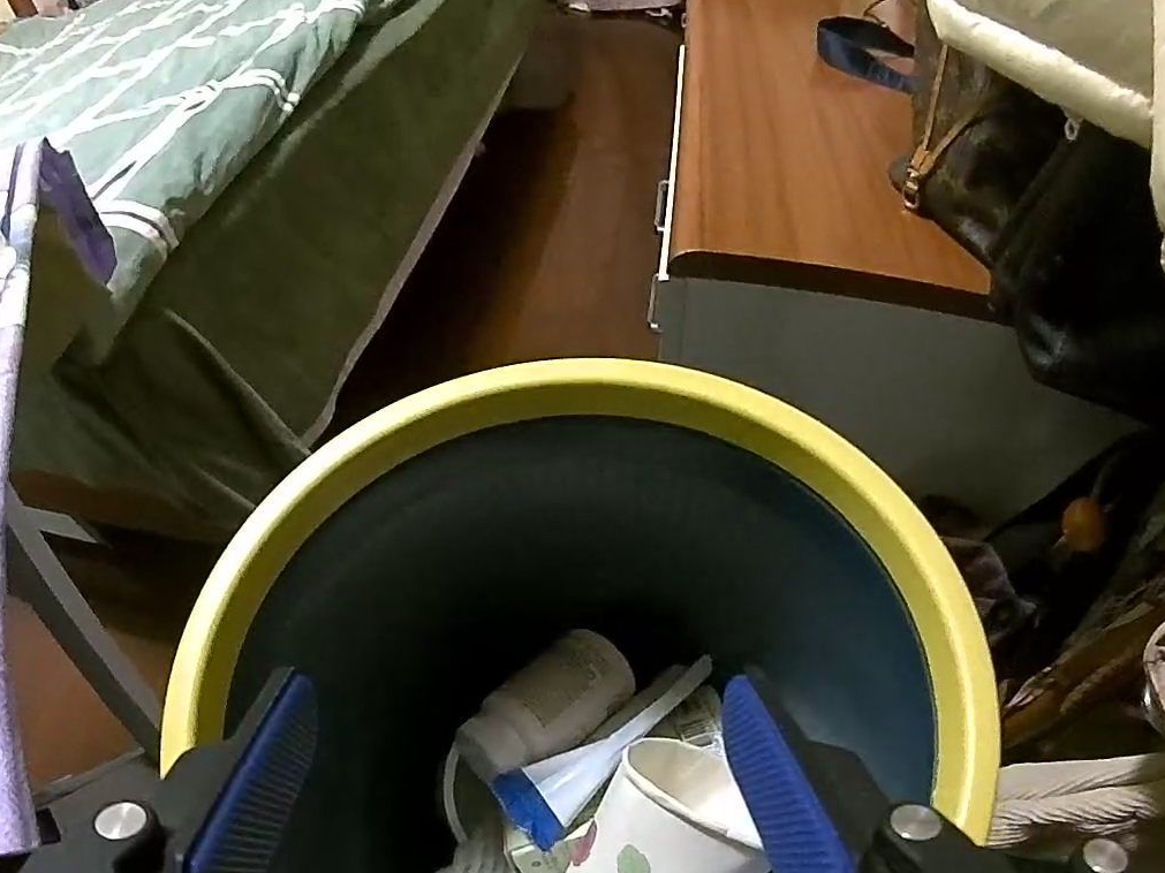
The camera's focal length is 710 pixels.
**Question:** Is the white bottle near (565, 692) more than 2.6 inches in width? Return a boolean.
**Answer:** False

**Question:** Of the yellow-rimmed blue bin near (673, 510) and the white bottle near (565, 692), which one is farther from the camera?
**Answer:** The white bottle is the more distant one.

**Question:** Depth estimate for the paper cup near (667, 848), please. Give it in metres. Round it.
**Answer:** Its depth is about 0.23 metres.

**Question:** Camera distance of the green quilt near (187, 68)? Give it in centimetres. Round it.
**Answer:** About 85 centimetres from the camera.

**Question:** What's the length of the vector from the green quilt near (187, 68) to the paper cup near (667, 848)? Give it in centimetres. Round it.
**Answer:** Estimated: 115 centimetres.

